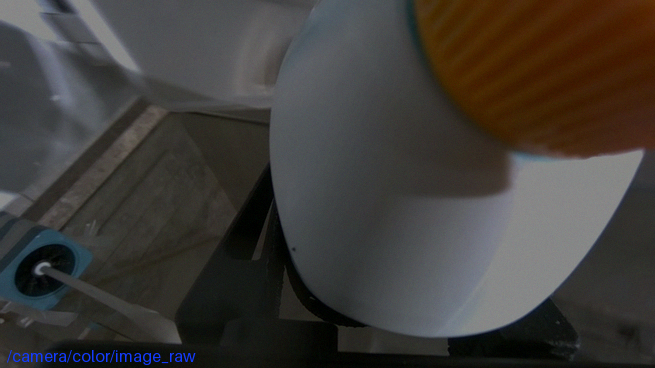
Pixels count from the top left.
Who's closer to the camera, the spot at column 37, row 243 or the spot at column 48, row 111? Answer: the spot at column 37, row 243
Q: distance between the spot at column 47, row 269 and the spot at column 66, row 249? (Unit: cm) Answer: about 3.2 centimetres
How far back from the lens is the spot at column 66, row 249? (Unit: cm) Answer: about 45.3 centimetres
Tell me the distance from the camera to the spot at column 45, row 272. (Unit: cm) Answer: about 43.2 centimetres
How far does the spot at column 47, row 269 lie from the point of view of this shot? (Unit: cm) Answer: about 43.4 centimetres
